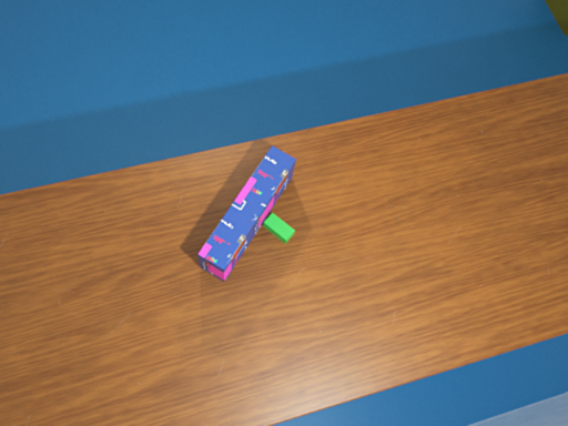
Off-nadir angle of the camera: 22°
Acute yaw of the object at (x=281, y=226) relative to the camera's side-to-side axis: 39°
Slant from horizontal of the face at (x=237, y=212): 0°
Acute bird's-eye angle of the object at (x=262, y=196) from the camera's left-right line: 60°
